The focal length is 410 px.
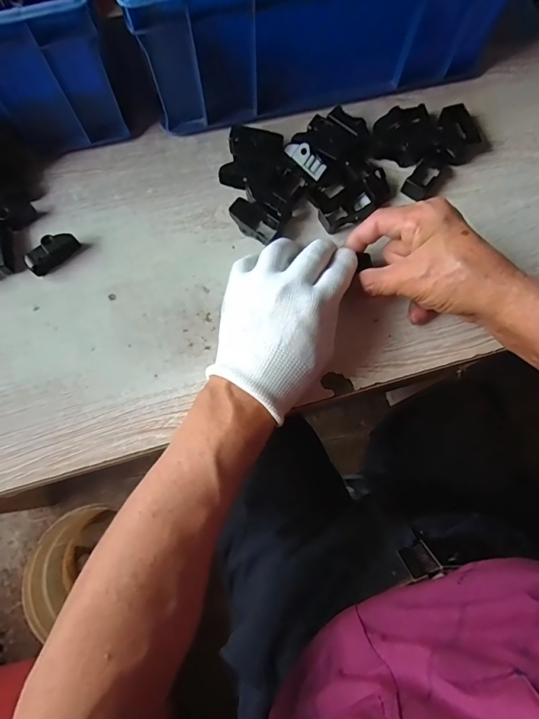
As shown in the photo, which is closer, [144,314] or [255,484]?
[144,314]

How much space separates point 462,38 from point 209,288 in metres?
0.332

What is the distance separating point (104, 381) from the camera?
0.348 meters

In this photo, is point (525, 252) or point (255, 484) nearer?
point (525, 252)

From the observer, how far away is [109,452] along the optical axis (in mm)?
334

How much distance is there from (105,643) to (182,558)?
2.31 inches

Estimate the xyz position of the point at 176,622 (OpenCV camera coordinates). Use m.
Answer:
(-0.057, 0.162, 0.254)

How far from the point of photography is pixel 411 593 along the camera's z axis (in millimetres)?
300

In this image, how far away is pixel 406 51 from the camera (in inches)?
15.06

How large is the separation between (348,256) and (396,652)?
0.285m

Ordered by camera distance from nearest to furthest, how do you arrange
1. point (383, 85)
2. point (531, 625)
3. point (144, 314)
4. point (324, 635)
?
1. point (531, 625)
2. point (324, 635)
3. point (144, 314)
4. point (383, 85)

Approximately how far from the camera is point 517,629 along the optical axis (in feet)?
0.814

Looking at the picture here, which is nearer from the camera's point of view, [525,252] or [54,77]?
[54,77]

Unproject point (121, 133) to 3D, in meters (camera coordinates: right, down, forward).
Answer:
(-0.142, -0.216, 0.395)

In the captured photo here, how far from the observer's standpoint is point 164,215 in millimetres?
387

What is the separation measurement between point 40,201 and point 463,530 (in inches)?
19.16

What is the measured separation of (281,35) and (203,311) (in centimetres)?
23.5

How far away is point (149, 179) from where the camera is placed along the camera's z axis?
396 mm

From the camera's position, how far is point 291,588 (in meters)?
0.408

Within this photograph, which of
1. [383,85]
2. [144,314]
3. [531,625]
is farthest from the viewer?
[383,85]

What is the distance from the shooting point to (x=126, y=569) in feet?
0.827

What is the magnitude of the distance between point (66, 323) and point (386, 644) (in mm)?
346

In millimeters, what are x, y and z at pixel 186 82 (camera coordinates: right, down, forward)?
(-71, -240, 357)
